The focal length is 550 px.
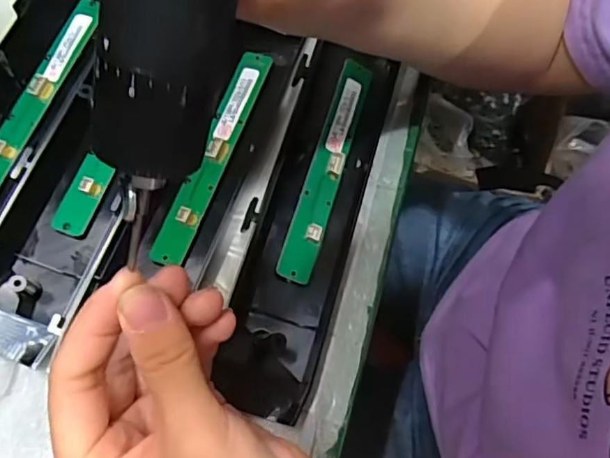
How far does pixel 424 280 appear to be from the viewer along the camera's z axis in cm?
54.4

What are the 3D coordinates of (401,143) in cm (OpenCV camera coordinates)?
(5.8, -5.2, 33.3)

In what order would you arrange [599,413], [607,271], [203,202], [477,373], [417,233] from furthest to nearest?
[417,233]
[477,373]
[203,202]
[607,271]
[599,413]

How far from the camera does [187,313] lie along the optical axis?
203 millimetres

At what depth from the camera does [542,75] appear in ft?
1.050

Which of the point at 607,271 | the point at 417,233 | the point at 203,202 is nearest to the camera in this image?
the point at 607,271

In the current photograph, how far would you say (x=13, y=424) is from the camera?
0.893 feet

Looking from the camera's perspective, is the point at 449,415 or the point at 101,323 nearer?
the point at 101,323

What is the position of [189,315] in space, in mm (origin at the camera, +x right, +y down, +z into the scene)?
(-43, 32, 203)

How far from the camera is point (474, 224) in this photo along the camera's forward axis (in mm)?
529

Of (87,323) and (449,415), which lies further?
(449,415)

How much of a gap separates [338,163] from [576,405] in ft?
0.549

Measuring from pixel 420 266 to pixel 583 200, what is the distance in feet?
0.867

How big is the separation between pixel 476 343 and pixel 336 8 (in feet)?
0.915

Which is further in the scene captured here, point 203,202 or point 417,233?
point 417,233

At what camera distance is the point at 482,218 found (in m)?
0.533

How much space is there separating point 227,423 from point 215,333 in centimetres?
3.8

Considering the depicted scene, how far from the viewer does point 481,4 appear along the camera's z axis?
0.242 m

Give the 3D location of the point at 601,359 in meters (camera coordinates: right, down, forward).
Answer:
(0.134, 0.059, 0.249)

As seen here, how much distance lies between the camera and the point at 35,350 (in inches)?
10.80

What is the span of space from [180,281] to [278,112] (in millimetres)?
159

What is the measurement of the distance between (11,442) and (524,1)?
33.1 centimetres

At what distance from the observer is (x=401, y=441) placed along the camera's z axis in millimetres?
467
